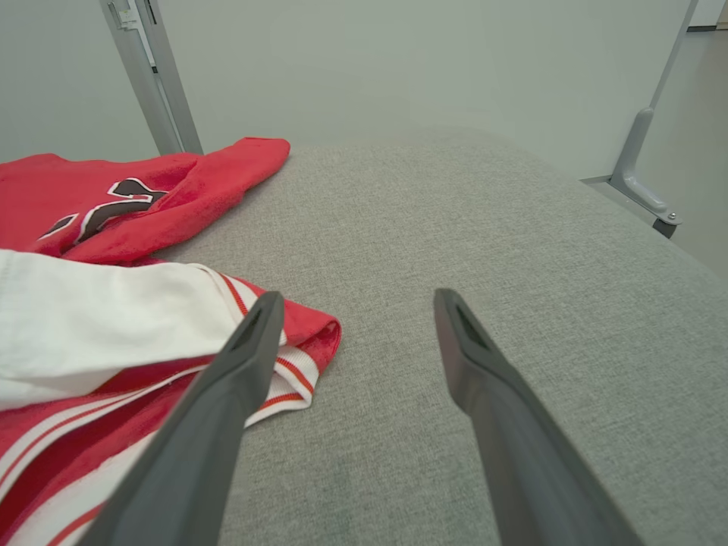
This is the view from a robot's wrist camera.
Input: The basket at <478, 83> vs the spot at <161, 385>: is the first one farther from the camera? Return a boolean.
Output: This photo doesn't show any basket.
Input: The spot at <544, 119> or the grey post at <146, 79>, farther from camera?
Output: the spot at <544, 119>
